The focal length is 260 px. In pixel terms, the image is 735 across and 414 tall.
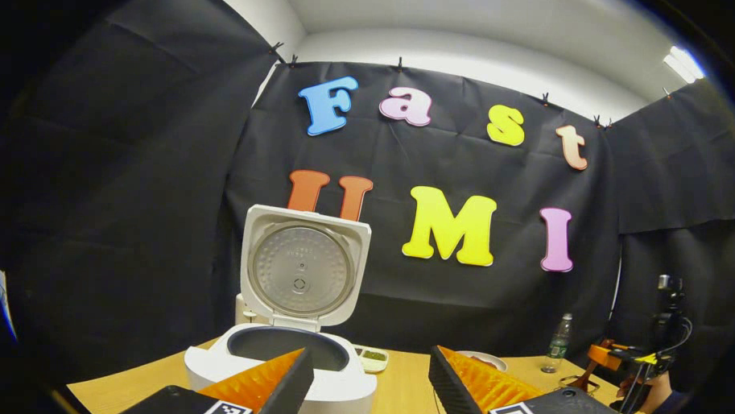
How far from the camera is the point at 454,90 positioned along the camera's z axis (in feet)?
3.49

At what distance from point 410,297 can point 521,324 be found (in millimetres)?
490

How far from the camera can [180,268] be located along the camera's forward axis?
0.70 m

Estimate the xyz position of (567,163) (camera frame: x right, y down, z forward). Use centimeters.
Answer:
(94.5, -28.2, 94.3)

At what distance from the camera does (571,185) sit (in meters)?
0.92

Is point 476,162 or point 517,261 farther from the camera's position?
point 476,162

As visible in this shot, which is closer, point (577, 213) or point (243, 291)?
point (243, 291)

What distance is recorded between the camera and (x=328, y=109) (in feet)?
3.45

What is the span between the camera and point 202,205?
0.80 metres

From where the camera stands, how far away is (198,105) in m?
0.72

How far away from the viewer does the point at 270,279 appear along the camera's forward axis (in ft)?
1.41

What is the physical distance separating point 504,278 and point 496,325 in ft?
0.70

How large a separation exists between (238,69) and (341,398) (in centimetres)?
123.0

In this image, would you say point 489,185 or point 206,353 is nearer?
point 206,353

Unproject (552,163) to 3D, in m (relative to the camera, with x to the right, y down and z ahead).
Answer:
(0.835, -0.263, 0.943)

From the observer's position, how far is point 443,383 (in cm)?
10.0

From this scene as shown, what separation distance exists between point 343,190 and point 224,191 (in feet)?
1.62

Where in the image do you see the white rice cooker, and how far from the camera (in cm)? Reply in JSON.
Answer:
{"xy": [320, 404], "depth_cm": 17.1}
